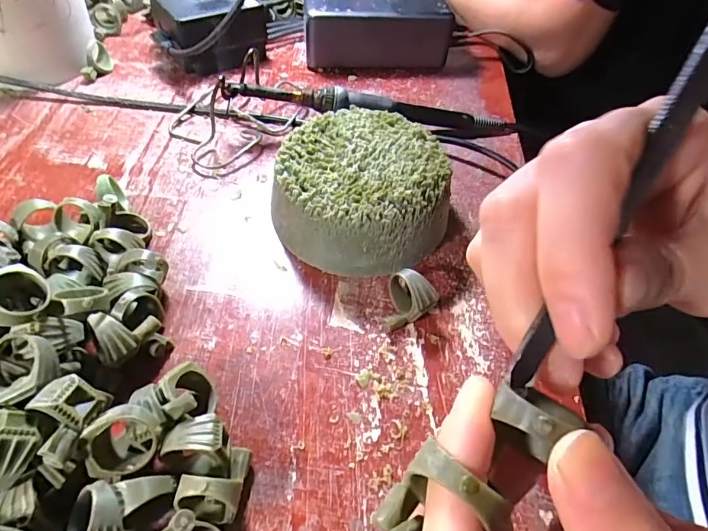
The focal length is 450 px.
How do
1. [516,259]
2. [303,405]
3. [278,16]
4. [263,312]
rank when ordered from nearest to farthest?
[516,259], [303,405], [263,312], [278,16]

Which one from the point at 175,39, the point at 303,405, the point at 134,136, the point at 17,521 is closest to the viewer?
the point at 17,521

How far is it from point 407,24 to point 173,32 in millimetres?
200

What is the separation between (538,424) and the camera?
0.327 feet

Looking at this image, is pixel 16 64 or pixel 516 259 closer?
pixel 516 259

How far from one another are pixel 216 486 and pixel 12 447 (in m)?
0.07

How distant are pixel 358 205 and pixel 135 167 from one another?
17.2 cm

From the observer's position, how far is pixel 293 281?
0.25m

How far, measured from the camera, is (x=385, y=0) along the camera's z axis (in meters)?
0.38

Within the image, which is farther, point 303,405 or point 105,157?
point 105,157

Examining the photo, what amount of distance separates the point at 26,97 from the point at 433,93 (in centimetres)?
33.0

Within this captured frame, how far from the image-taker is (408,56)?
0.42m

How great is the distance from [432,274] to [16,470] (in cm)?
20.4

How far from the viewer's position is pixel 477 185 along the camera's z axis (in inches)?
12.31

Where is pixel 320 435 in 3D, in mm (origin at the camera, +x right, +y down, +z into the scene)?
(-15, 75, 201)

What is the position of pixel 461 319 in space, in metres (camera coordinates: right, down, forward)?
(0.058, 0.028, 0.243)

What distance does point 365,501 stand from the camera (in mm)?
186

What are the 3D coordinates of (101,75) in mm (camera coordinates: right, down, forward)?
(-213, -160, 365)

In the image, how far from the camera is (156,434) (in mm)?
173

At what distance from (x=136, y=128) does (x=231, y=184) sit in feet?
0.33

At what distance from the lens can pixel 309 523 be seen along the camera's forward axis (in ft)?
0.59

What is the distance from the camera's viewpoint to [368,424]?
0.675 feet

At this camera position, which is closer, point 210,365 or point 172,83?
point 210,365
